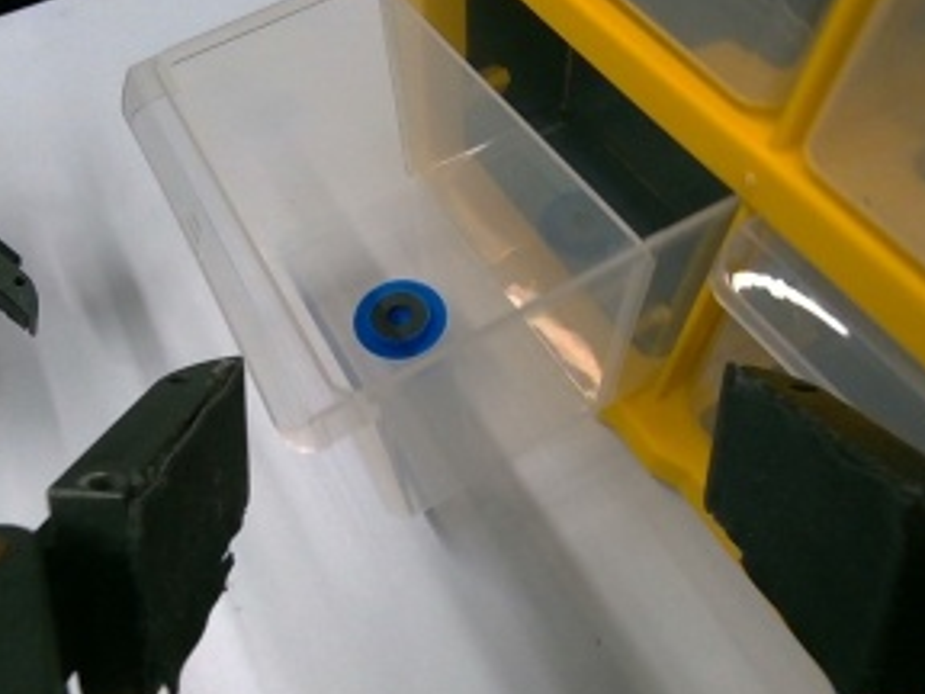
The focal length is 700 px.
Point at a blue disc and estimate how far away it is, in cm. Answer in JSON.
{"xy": [399, 313], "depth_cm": 22.1}
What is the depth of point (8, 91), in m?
0.343
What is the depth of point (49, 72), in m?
0.349
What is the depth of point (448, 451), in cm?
16.9
